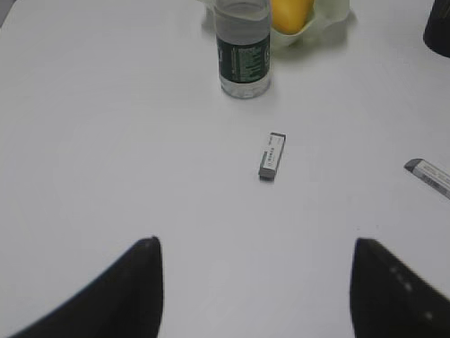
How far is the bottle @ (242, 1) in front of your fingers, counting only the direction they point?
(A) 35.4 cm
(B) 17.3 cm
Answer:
A
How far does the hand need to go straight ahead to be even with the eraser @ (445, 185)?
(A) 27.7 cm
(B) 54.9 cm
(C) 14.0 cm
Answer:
A
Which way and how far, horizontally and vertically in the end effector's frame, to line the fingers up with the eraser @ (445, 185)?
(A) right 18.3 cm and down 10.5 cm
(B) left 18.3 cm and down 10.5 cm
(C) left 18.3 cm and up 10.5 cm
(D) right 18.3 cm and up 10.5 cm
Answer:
A
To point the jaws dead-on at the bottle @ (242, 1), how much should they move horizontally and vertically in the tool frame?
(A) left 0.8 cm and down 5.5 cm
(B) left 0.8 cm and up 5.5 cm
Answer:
B
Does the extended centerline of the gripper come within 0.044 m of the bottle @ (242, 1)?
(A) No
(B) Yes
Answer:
A
